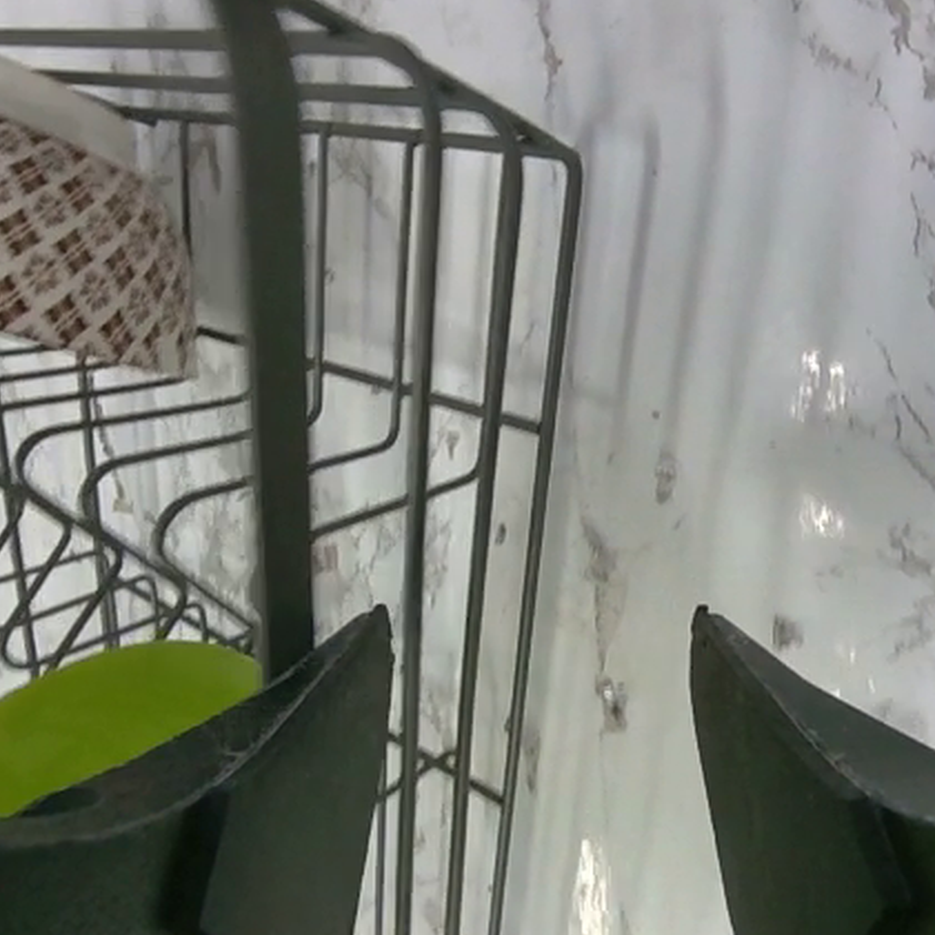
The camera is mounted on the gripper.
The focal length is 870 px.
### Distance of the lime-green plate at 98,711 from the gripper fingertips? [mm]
81 mm in a straight line.

